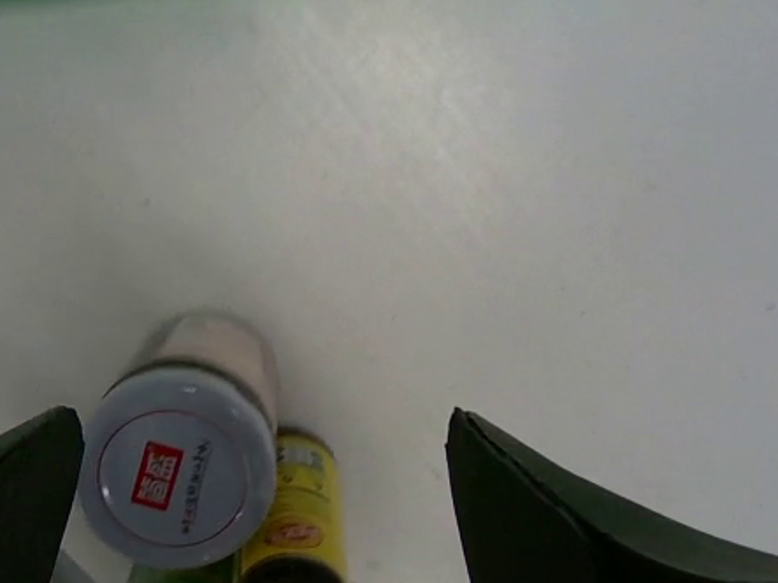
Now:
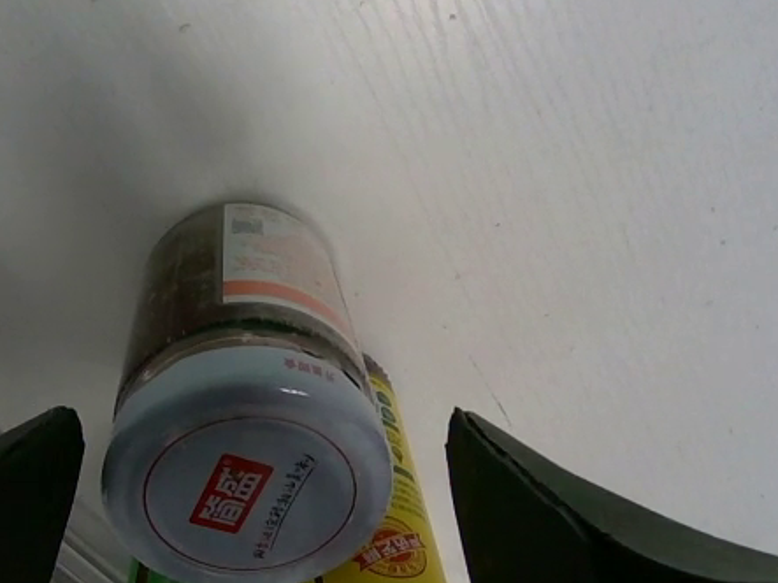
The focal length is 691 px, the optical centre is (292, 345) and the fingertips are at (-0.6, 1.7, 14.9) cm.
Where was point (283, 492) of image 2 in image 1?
[193, 472]
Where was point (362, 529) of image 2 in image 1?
[258, 504]
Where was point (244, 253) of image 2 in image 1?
[188, 335]
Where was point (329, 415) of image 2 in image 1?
[215, 407]
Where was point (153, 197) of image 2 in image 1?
[139, 310]
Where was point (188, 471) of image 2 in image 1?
[126, 457]
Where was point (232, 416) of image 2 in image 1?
[151, 411]
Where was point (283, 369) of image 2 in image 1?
[189, 378]
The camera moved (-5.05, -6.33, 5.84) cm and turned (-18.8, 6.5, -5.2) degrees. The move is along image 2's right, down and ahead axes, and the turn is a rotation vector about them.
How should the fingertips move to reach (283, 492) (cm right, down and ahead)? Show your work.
Same point in image 1: (193, 472)
Lens distortion: small
With the camera's turn undone = (193, 472) rotated by (18.8, -6.5, 5.2) degrees = (110, 230)
Parallax in y = 230 - 492 = -262 px
Pixels from centre = 230 - 345 = -115 px
Depth = (focal length * move down - pixels from centre * move ahead) / parallax = (691 * (-6.33) - (-115) * 5.84) / (-262) = (-4374.03 - (-671.6)) / (-262) = -3702.43 / (-262) = 14.1 cm
Right of the camera = (x - centre x) * depth / focal length = (283 - 292) * 14.1 / 691 = -0.2 cm
Down from the camera = (y - centre y) * depth / focal length = (492 - 345) * 14.1 / 691 = 3.0 cm
Offset = (right, down, depth) - fingertips = (-0.2, 3.0, 14.1) - (-0.6, 1.7, 14.9) = (0.4, 1.3, -0.8) cm
Between the fingers? yes
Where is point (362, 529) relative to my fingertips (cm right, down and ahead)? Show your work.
Same point in image 1: (258, 504)
Lens distortion: small
With the camera's turn undone = (258, 504) rotated by (18.8, -6.5, 5.2) degrees = (176, 268)
Parallax in y = 268 - 529 = -261 px
Pixels from centre = 268 - 345 = -77 px
Depth = (focal length * move down - pixels from centre * move ahead) / parallax = (691 * (-6.33) - (-77) * 5.84) / (-261) = (-4374.03 - (-449.68)) / (-261) = -3924.35 / (-261) = 15.0 cm
Right of the camera = (x - centre x) * depth / focal length = (362 - 292) * 15.0 / 691 = 1.5 cm
Down from the camera = (y - centre y) * depth / focal length = (529 - 345) * 15.0 / 691 = 4.0 cm
Offset = (right, down, depth) - fingertips = (1.5, 4.0, 15.0) - (-0.6, 1.7, 14.9) = (2.1, 2.3, 0.1) cm
Between the fingers? maybe
